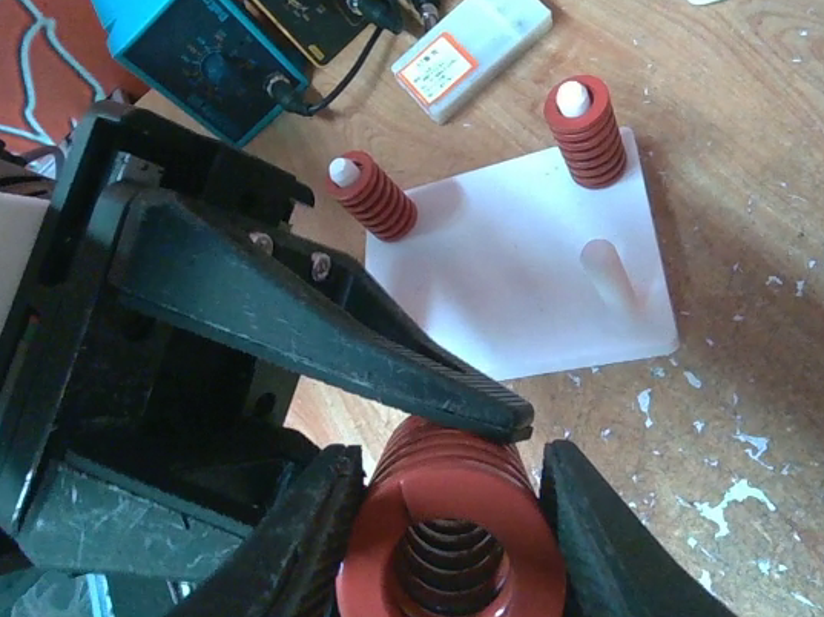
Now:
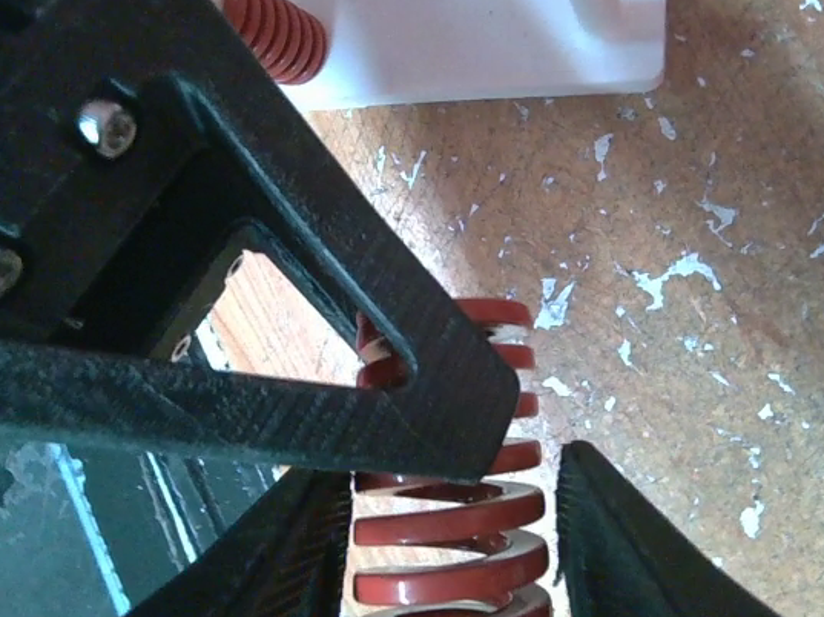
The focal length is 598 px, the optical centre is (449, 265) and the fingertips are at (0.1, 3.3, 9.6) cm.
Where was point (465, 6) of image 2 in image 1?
[520, 308]
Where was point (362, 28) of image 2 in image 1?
[444, 331]
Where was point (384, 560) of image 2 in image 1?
out of view
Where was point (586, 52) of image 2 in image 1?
[617, 329]
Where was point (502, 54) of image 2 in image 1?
[553, 337]
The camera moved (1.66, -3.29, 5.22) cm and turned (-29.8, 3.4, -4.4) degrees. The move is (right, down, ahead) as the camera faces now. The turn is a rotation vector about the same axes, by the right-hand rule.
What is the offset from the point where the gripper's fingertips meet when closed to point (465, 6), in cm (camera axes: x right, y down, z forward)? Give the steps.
In image 1: (520, 308)
Lens distortion: small
With the camera's turn undone = (520, 308) rotated by (29.8, -3.4, 4.4) degrees = (498, -17)
Parallax in x = 498 − 465 = 33 px
Pixels from centre = 498 − 449 = 49 px
Depth = (focal length × move right − pixels from centre × move ahead) ÷ parallax = (598 × 1.66 − 49 × 5.22) ÷ 33 = (992.68 − 255.78) ÷ 33 = 736.9 ÷ 33 = 22.3 cm
Right of the camera = (x − centre x) × depth ÷ focal length = (465 − 449) × 22.3 ÷ 598 = 0.6 cm
Down from the camera = (y − centre y) × depth ÷ focal length = (6 − 265) × 22.3 ÷ 598 = -9.7 cm
From the fingertips = (right, down, depth) − fingertips = (0.6, -9.7, 22.3) − (0.1, 3.3, 9.6) = (0.5, -13.0, 12.7) cm
Between the fingers? no
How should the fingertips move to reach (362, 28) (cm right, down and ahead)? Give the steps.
In image 1: (444, 331)
Lens distortion: small
With the camera's turn undone = (444, 331) rotated by (29.8, -3.4, 4.4) degrees = (413, 3)
Parallax in x = 413 − 362 = 51 px
Pixels from centre = 413 − 449 = -36 px
Depth = (focal length × move right − pixels from centre × move ahead) ÷ parallax = (598 × 1.66 − (-36) × 5.22) ÷ 51 = (992.68 − (-187.92)) ÷ 51 = 1180.6 ÷ 51 = 23.1 cm
Right of the camera = (x − centre x) × depth ÷ focal length = (362 − 449) × 23.1 ÷ 598 = -3.4 cm
Down from the camera = (y − centre y) × depth ÷ focal length = (28 − 265) × 23.1 ÷ 598 = -9.2 cm
From the fingertips = (right, down, depth) − fingertips = (-3.4, -9.2, 23.1) − (0.1, 3.3, 9.6) = (-3.5, -12.5, 13.5) cm
Between the fingers? no
